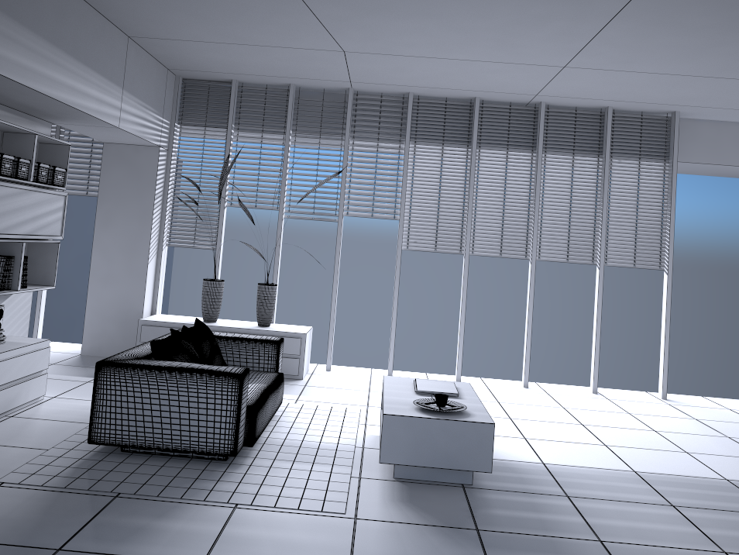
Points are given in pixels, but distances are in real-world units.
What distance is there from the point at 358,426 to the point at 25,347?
8.08 ft

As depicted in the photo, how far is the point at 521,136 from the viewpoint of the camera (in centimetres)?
737

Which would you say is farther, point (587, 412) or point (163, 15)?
point (587, 412)

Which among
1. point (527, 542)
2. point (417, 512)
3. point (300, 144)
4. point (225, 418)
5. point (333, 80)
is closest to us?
point (527, 542)

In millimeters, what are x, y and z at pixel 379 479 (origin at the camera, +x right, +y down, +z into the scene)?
(56, 1167, 4155)

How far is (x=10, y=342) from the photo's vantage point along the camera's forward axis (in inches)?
199

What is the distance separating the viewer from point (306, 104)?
741 cm

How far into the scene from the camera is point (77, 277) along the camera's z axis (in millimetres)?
15416

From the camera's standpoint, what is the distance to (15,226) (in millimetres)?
5057

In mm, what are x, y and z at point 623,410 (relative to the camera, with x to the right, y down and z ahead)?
(2389, 1236, 6631)

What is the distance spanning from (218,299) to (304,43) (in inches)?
109

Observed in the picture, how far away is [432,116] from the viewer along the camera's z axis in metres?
7.38

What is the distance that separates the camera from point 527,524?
3664 mm

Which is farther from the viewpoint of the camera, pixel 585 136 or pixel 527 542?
pixel 585 136

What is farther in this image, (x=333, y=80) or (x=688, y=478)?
(x=333, y=80)

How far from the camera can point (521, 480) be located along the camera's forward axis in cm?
434

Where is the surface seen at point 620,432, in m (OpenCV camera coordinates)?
(2.04, 1.25, 5.75)

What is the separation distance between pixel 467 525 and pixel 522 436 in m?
1.91

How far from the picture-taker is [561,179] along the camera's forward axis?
739cm

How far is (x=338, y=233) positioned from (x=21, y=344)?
333 cm

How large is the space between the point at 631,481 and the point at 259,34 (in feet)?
14.3

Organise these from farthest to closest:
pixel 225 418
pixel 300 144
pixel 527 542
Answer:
1. pixel 300 144
2. pixel 225 418
3. pixel 527 542

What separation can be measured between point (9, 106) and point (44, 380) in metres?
2.14
